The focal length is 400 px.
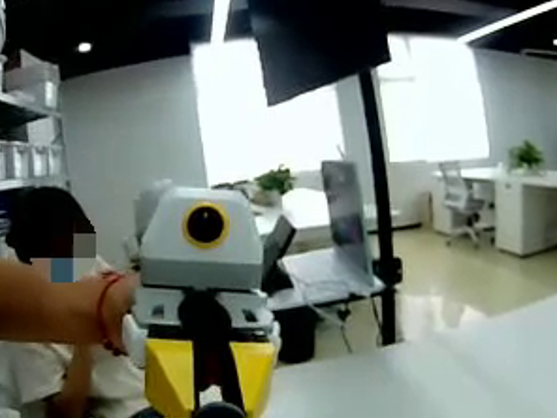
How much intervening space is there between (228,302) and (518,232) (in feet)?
13.226

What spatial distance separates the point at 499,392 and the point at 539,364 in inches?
4.93

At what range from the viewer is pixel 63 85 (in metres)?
4.010

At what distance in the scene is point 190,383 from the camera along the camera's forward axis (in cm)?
15.4

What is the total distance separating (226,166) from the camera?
4391 mm

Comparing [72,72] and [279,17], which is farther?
[72,72]

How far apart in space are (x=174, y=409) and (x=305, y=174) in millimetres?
4427

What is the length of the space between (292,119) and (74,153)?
251.3cm

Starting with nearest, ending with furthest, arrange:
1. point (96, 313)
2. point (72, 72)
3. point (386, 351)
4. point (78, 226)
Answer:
point (96, 313), point (386, 351), point (78, 226), point (72, 72)

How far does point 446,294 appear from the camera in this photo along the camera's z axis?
9.469 ft

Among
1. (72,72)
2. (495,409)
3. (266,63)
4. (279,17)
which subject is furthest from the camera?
(72,72)

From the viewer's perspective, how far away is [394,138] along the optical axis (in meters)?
4.820

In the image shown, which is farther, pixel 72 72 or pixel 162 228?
pixel 72 72

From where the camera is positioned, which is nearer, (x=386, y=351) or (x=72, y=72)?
(x=386, y=351)

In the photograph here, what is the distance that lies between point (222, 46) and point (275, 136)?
1216mm

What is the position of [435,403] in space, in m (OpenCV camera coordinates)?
(0.254, 0.290, 0.532)

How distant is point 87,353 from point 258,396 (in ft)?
2.743

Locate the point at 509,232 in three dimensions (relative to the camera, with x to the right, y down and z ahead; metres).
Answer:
(2.368, 0.196, 3.591)

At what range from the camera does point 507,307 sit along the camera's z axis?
2.478 m

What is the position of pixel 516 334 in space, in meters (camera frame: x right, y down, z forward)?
(0.503, 0.241, 0.692)

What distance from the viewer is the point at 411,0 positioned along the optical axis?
12.440 ft

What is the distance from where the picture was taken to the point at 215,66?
14.126ft

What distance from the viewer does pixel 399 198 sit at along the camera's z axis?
4.897 m
